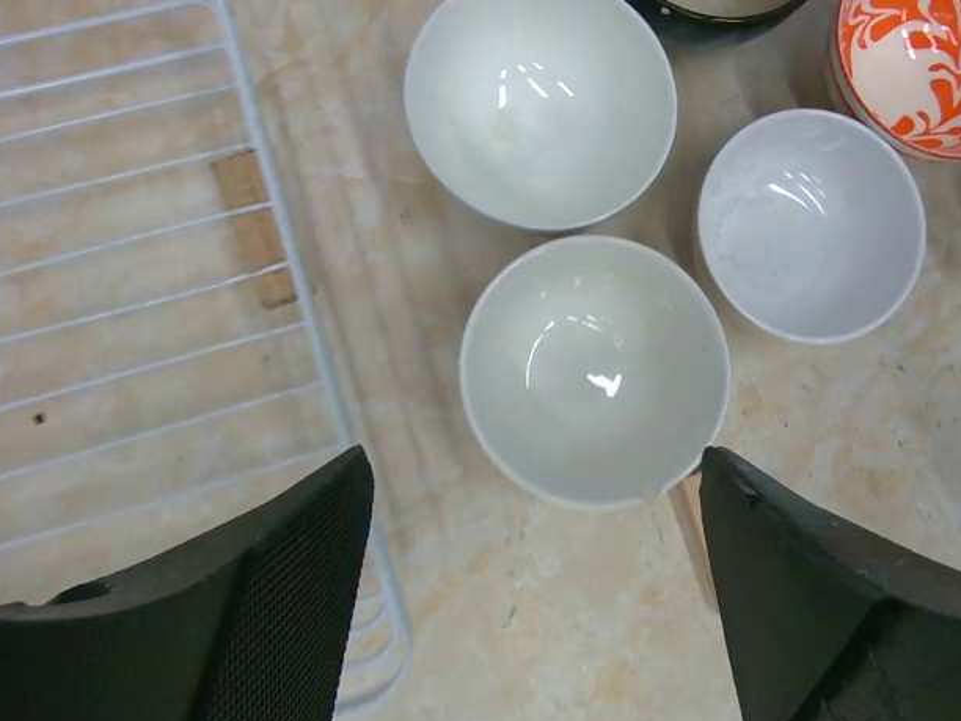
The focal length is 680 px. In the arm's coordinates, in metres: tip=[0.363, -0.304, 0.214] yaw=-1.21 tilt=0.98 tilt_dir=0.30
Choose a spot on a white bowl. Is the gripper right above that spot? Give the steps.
White bowl: at (595, 369)
Spot straight below the gripper: (506, 458)
Error right in the image: about 0.049 m
Error up in the image: about 0.045 m
Image right, in the arm's axes = (cos(yaw), sin(yaw)) = (cos(-1.21), sin(-1.21)) = (0.353, -0.936)
Image up, in the arm's axes = (-sin(yaw), cos(yaw)) = (0.936, 0.353)
Move = error right * image right + error up * image up = 0.049 * (0.353, -0.936) + 0.045 * (0.936, 0.353) = (0.059, -0.030) m
Goal = tip + move = (0.363, -0.304) + (0.059, -0.030) = (0.422, -0.334) m
Length of the move = sqrt(0.059^2 + (-0.030)^2) = 0.066 m
Lined up (within 0.02 m)? 0.066 >= 0.02, so no
